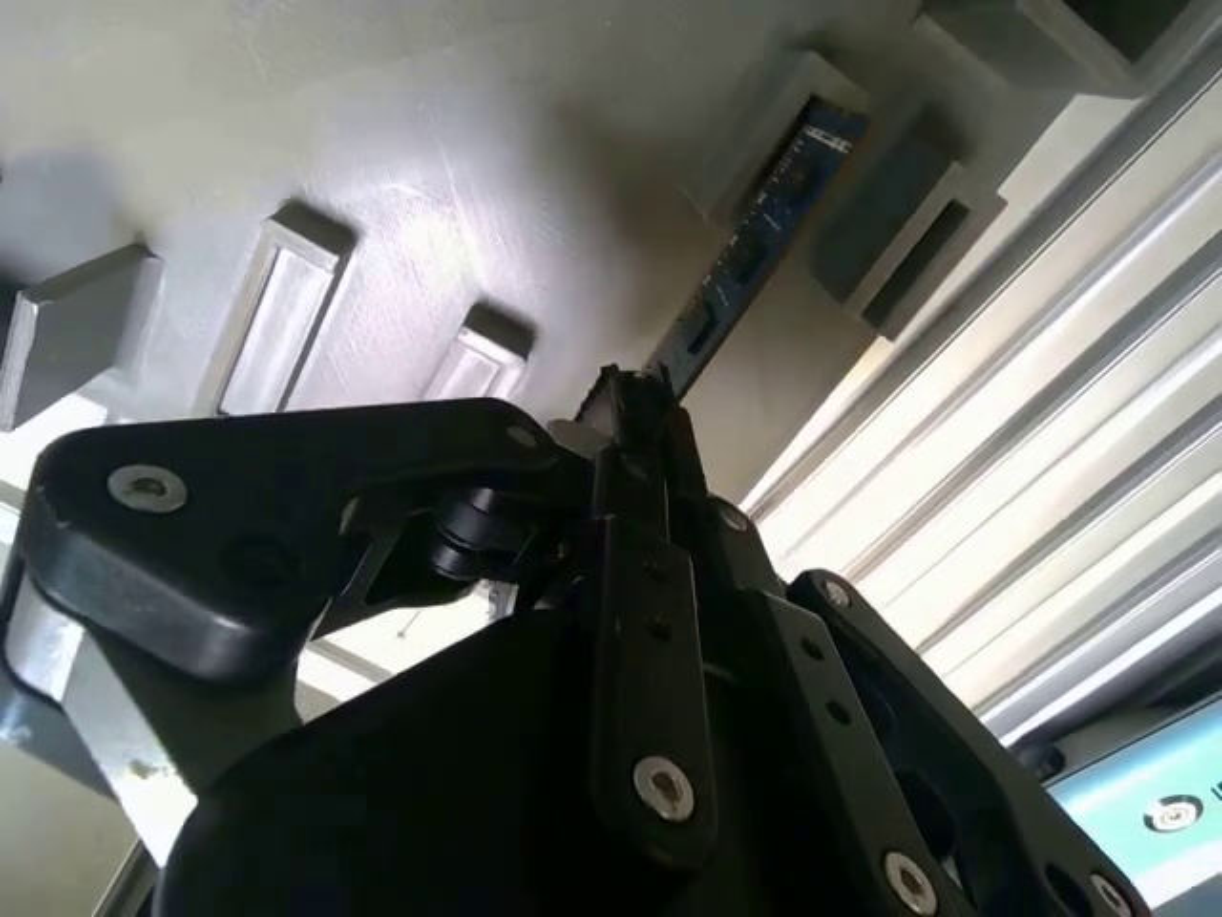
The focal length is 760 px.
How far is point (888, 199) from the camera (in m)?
0.169
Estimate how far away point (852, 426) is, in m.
0.207
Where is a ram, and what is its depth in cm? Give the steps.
Position in the image: (755, 249)
Edge pixels: (668, 375), (841, 107)
Span in pixels = sqrt((841 - 668)^2 + (375 - 107)^2) = 319 px
Physical span ≈ 5.8 cm
Distance = focal length * physical span / span in pixels = 760 * 5.8 / 319 = 13.8 cm
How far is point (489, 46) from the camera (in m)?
0.155
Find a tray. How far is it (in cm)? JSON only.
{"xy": [476, 174], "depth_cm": 16.7}
